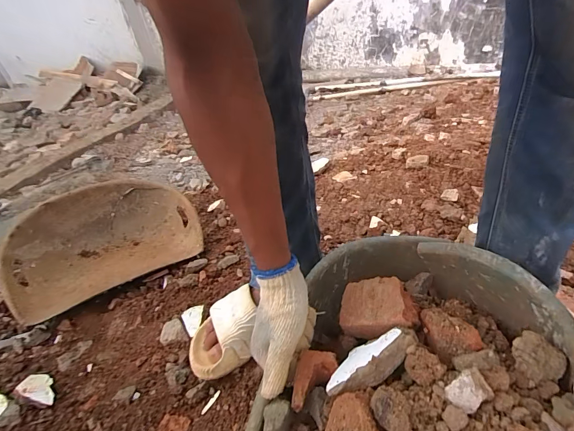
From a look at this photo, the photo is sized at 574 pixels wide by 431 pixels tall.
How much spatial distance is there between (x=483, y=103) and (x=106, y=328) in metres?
1.770

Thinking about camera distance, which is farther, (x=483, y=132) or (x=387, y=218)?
(x=483, y=132)

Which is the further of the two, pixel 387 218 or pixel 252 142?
pixel 387 218

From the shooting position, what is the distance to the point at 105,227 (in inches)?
43.07

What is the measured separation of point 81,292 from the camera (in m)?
0.823

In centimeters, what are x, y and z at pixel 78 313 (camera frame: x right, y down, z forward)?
(-45.9, 21.8, 80.3)

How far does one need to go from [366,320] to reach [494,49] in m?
2.633

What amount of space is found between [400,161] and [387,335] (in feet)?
2.691

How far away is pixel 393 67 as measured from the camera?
8.201 ft

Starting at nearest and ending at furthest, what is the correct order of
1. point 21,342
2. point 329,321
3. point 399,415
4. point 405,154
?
point 399,415
point 329,321
point 21,342
point 405,154

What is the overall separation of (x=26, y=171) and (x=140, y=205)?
1.302m

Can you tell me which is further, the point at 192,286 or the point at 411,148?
the point at 411,148

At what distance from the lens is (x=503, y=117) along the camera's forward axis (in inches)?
16.72

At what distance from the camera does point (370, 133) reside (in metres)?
1.589

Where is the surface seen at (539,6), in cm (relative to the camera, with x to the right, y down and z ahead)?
(26.3, -21.8, 32.9)

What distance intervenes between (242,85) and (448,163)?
2.851 ft

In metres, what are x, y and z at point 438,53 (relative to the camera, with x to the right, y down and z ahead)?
(1.106, -1.180, 2.368)

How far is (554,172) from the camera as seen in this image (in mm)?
371

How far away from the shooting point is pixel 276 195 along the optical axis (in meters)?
0.376

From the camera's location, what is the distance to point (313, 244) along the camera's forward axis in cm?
57.9

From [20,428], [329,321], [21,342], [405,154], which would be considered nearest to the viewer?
[329,321]

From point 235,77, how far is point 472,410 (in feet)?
1.249

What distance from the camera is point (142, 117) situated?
8.085 ft
